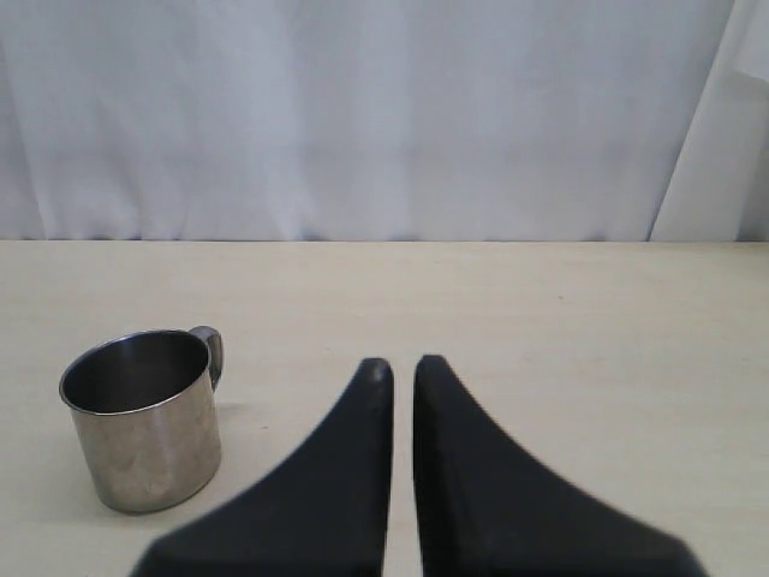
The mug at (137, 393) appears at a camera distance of 40 cm.
